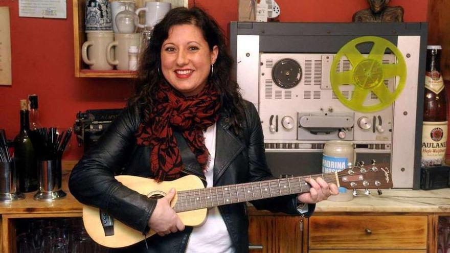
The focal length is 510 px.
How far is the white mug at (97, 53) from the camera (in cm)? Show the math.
Edges: (97, 30), (97, 70)
Physical size ~ 16.3 cm
Size in the image = 70 - 30 = 40 px
Depth = focal length * physical size / size in the image = 510 * 16.3 / 40 = 207.8 cm
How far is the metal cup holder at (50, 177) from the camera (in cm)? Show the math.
Edges: (50, 159), (50, 200)
Physical size ~ 15.1 cm
Size in the image = 200 - 159 = 41 px
Depth = focal length * physical size / size in the image = 510 * 15.1 / 41 = 187.8 cm
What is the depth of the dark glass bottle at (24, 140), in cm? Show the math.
Edges: (20, 100), (33, 191)
Physical size ~ 35.8 cm
Size in the image = sqrt((33 - 20)**2 + (191 - 100)**2) = 92 px
Depth = focal length * physical size / size in the image = 510 * 35.8 / 92 = 198.5 cm
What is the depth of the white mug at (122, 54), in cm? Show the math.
Edges: (123, 33), (123, 70)
Physical size ~ 15.1 cm
Size in the image = 70 - 33 = 37 px
Depth = focal length * physical size / size in the image = 510 * 15.1 / 37 = 208.1 cm
